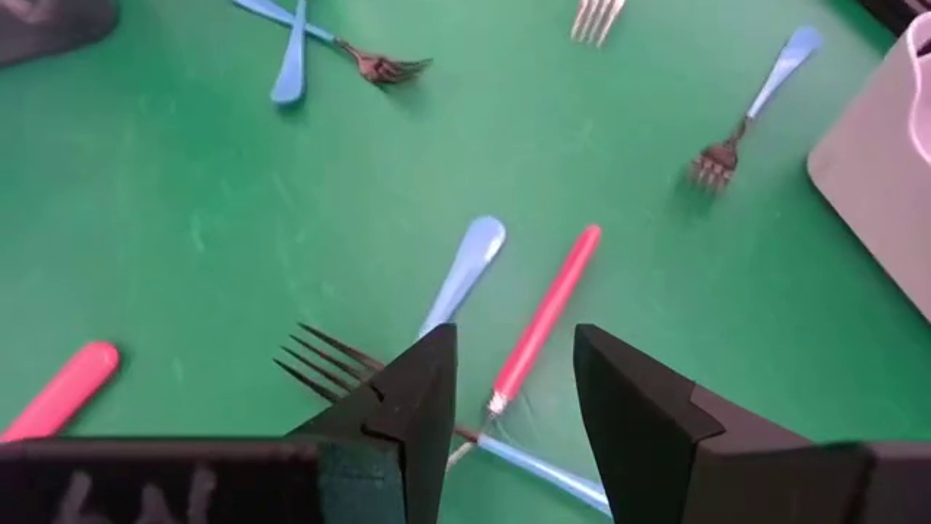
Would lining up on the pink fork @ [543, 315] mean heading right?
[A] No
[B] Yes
[B]

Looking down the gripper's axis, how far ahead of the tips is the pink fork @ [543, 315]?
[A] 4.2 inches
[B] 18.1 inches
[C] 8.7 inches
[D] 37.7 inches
[A]

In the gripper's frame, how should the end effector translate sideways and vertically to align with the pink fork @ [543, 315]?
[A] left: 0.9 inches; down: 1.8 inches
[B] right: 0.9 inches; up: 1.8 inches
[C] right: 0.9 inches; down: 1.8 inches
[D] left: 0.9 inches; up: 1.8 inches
[C]

